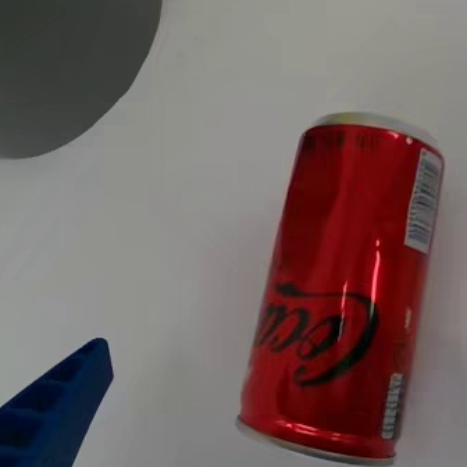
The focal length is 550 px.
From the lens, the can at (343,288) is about 6.3in away.
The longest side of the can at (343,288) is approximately 4.0in.
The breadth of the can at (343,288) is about 1.9in.
